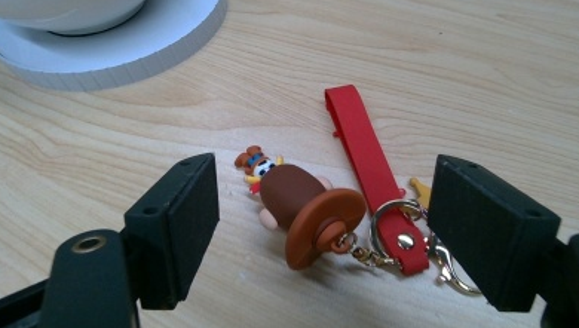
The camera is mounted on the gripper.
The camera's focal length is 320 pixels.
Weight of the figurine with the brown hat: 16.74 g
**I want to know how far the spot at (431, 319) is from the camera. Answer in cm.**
Estimated at 13.0cm.

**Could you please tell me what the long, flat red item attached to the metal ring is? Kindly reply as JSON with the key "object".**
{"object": "strap"}

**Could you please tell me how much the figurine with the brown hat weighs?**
It weighs 16.74 g.

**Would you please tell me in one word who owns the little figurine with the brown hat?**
Unknown

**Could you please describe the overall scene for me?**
A small figurine with a brown hat lies on a light wood-grain surface, attached by a chain to a metal ring with a red strap and a clasp. Two black gripper fingers reach in from the left and right sides. Part of a round, pale object with a ridged edge is visible in the upper left corner.

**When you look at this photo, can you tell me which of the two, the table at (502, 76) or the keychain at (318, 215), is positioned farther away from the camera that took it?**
That's the table.

